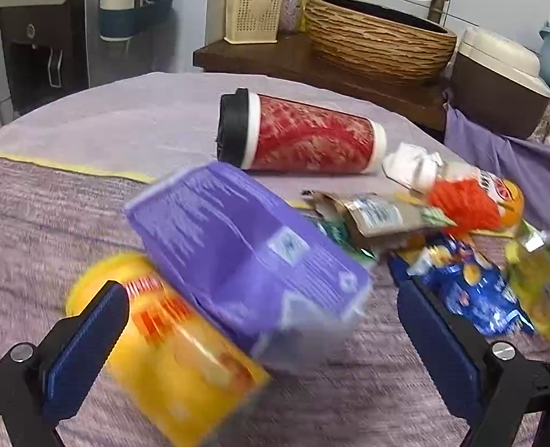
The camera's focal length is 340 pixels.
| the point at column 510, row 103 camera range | 20.1 in. |
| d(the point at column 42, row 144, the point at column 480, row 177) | 20.7 in. |
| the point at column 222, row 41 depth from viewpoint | 29.7 in. |
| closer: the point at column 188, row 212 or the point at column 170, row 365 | The point at column 170, row 365. |
